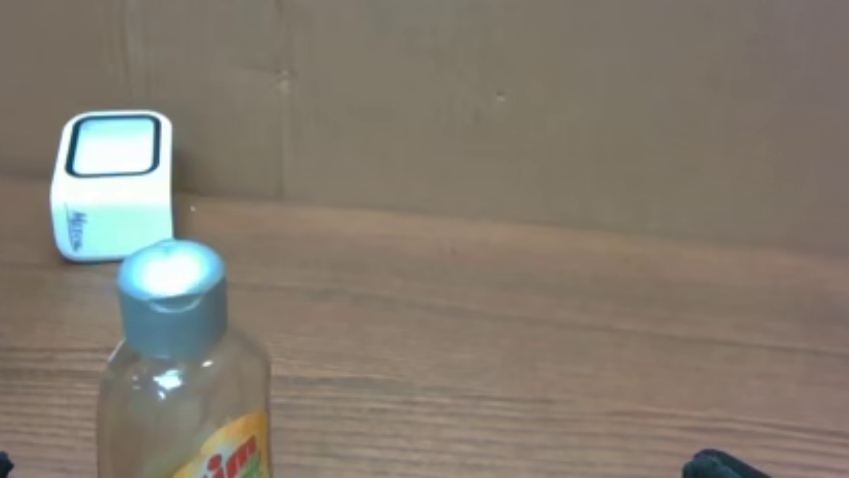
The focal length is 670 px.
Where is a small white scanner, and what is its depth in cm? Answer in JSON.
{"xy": [116, 183], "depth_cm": 51.7}
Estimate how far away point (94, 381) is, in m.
0.397
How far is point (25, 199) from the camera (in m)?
0.636
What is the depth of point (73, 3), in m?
0.609
